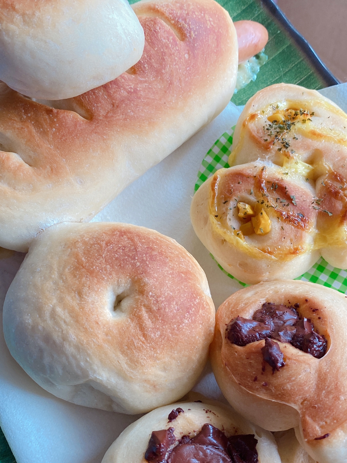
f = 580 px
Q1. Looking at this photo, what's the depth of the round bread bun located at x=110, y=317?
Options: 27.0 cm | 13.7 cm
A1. 27.0 cm

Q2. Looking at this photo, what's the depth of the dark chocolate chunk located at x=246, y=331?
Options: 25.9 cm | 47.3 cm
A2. 25.9 cm

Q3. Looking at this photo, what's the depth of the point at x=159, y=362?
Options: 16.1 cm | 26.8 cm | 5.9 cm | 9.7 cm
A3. 26.8 cm

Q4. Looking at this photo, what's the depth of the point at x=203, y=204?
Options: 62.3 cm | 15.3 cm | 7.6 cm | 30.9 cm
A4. 30.9 cm

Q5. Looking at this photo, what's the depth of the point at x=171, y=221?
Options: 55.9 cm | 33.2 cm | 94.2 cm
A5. 33.2 cm

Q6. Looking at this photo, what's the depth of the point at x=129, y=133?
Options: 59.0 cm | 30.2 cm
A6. 30.2 cm

